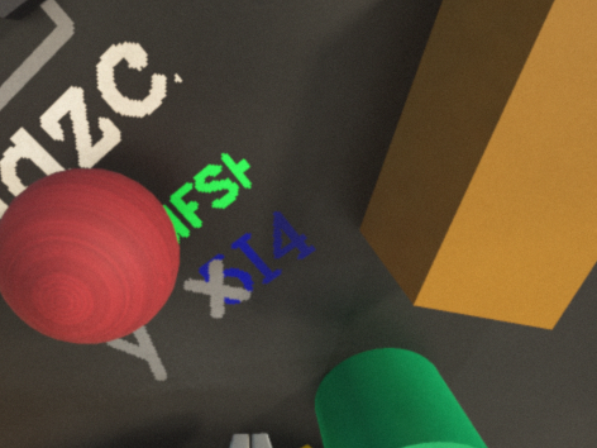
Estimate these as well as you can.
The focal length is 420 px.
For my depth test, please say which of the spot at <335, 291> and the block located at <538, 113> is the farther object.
spot at <335, 291>

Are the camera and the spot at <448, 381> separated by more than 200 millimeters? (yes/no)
no

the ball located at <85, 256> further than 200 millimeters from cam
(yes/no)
no

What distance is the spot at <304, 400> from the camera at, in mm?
154

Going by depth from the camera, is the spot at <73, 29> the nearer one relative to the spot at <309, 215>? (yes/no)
yes

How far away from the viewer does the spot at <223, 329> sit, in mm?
137

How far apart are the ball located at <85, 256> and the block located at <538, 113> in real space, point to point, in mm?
87

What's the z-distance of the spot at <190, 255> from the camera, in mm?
126

